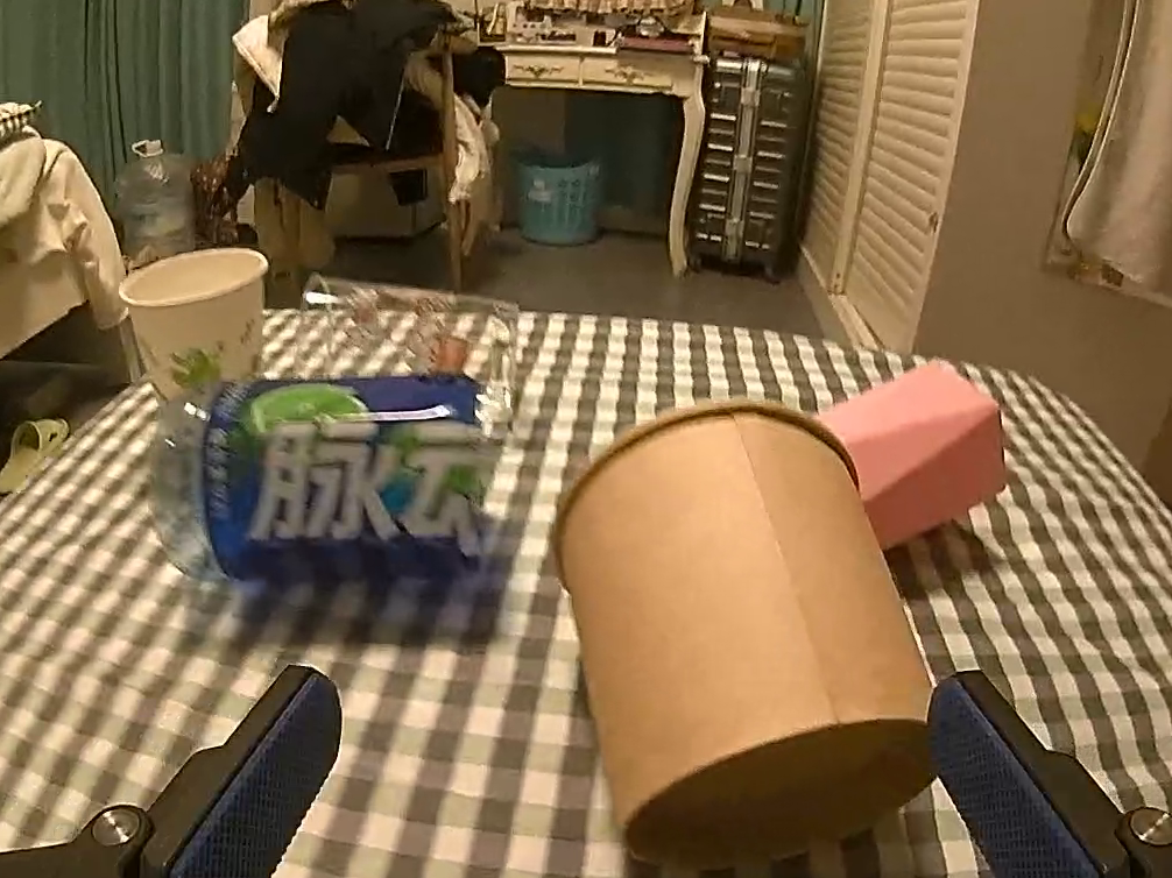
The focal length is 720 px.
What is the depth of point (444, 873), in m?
0.148
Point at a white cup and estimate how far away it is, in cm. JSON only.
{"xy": [196, 306], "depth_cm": 24.8}
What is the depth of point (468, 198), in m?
1.734
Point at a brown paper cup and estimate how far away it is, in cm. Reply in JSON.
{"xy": [760, 691], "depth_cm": 12.2}
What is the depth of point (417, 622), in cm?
22.0
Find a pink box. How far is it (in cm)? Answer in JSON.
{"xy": [922, 438], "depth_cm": 24.1}
